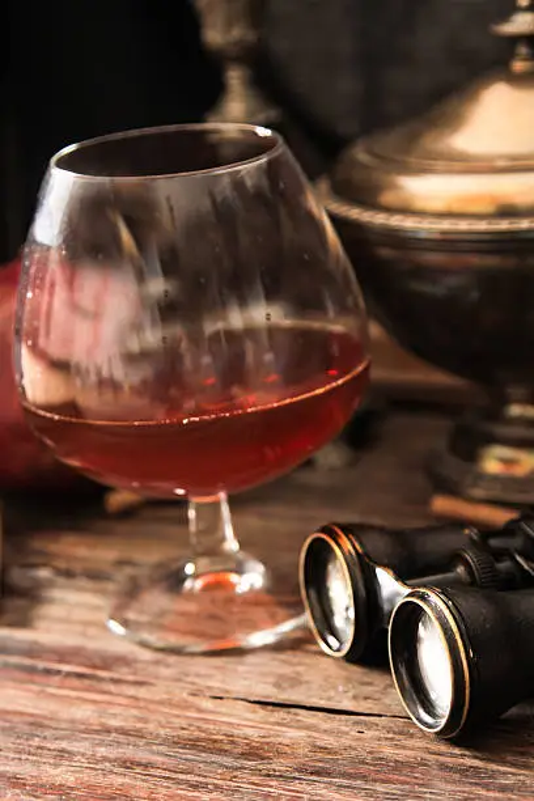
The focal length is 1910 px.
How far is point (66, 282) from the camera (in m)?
0.52
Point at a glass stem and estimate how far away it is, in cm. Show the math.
Position in the image: (211, 526)
Edges: (204, 498), (217, 552)
Size in pixels = sqrt((217 - 204)^2 + (552 - 498)^2) = 56 px
Real size ≈ 1.6 cm
Distance = focal length * real size / size in pixels = 1910 * 1.6 / 56 = 54.6 cm
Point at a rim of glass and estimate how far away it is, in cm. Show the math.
Position in the image: (170, 128)
Edges: (50, 160), (283, 139)
Size in pixels = sqrt((283 - 50)^2 + (160 - 139)^2) = 234 px
Real size ≈ 6.5 cm
Distance = focal length * real size / size in pixels = 1910 * 6.5 / 234 = 53.1 cm
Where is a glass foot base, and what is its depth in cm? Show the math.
Position in the image: (207, 606)
Edges: (110, 611), (301, 606)
Size in pixels = sqrt((301 - 110)^2 + (611 - 606)^2) = 191 px
Real size ≈ 5.4 cm
Distance = focal length * real size / size in pixels = 1910 * 5.4 / 191 = 54.0 cm
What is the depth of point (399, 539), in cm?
49.8
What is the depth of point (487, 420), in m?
0.60
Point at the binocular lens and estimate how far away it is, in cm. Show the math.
Position in the image: (428, 662)
Edges: (414, 592), (443, 734)
Size in pixels = sqrt((443 - 414)^2 + (734 - 592)^2) = 145 px
Real size ≈ 3.5 cm
Distance = focal length * real size / size in pixels = 1910 * 3.5 / 145 = 46.1 cm
